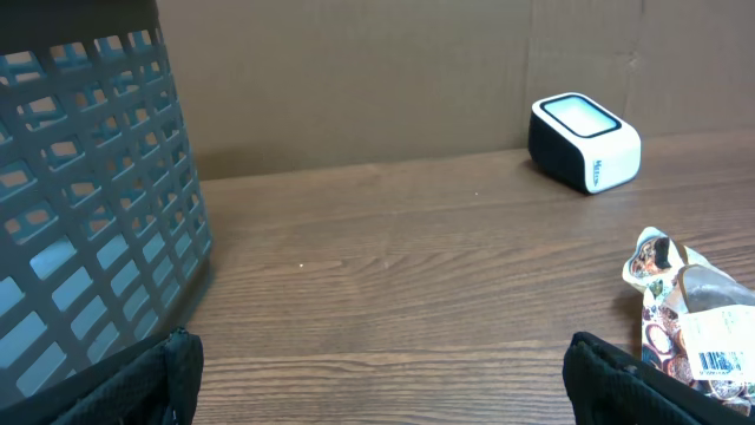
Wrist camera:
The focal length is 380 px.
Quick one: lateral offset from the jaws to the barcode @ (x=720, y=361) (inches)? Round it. right 8 inches
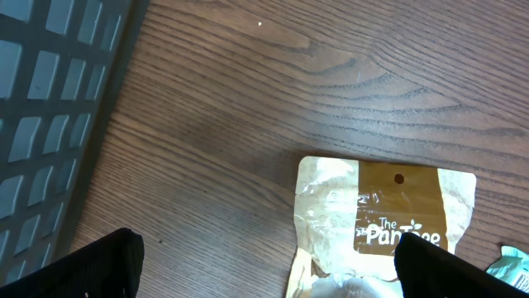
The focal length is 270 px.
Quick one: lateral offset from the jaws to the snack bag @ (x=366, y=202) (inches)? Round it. right 3 inches
